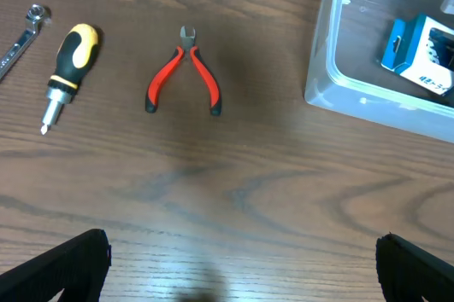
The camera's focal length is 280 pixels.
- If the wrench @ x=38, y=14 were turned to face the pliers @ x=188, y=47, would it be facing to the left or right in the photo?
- Right.
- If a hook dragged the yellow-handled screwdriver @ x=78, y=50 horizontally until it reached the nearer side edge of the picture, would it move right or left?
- Left.
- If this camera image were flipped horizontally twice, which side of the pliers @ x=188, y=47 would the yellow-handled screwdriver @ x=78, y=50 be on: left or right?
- Left.
